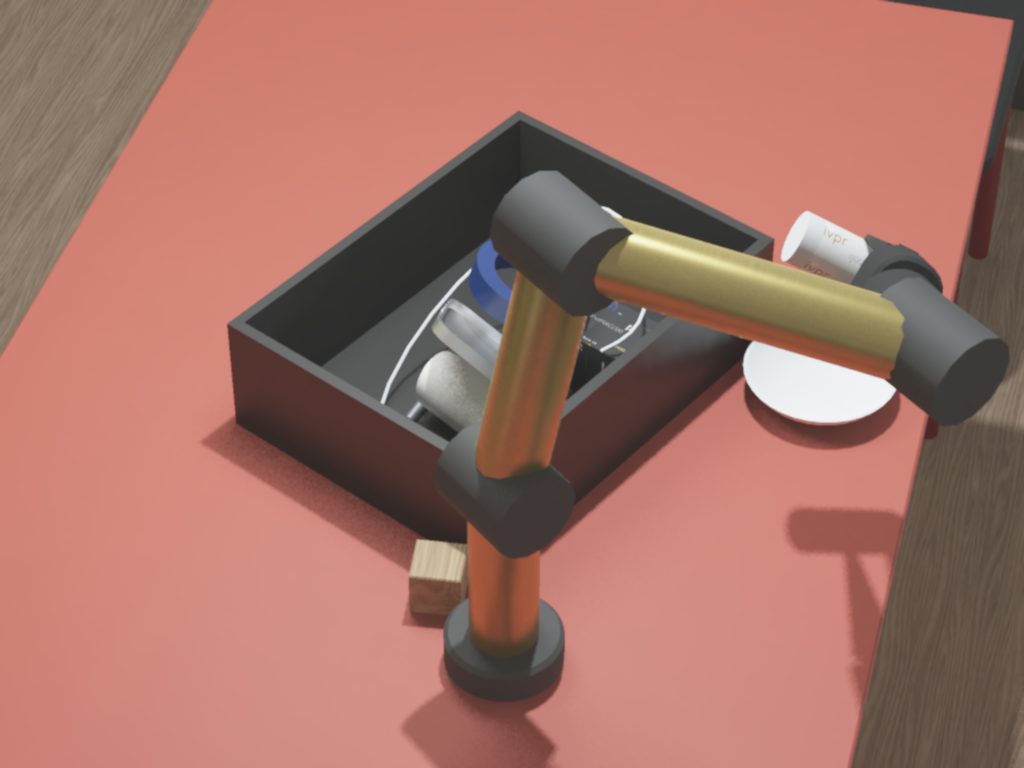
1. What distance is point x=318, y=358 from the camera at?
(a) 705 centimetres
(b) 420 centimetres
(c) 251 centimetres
(c)
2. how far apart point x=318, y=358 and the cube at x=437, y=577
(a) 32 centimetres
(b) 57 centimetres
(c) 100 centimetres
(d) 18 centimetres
(a)
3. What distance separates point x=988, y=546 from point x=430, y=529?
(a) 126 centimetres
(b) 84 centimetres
(a)
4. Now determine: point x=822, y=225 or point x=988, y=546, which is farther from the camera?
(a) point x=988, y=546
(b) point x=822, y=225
(a)
